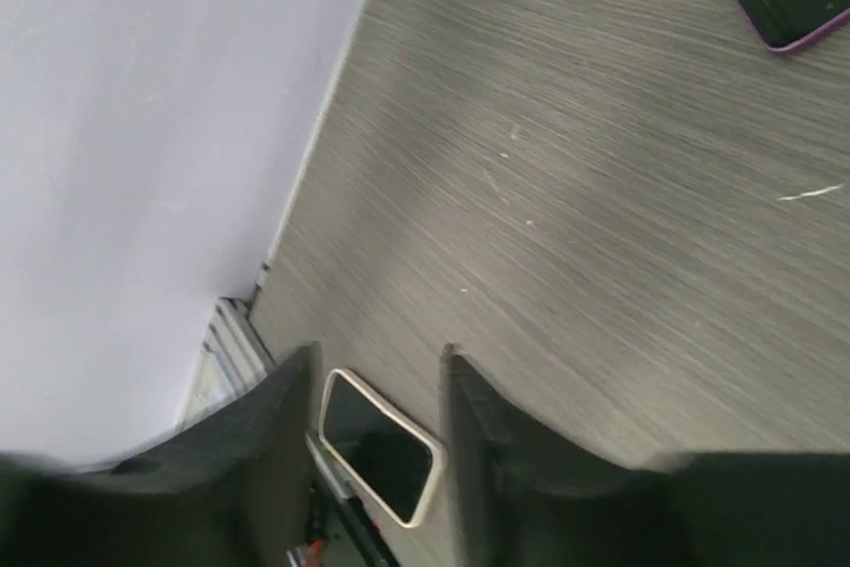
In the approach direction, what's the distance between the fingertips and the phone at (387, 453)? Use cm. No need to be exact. 12 cm along the approach axis.
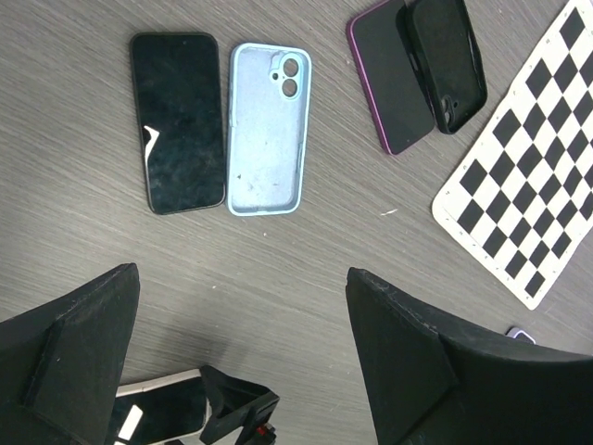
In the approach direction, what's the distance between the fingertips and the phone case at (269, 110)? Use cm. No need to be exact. 23 cm along the approach axis.
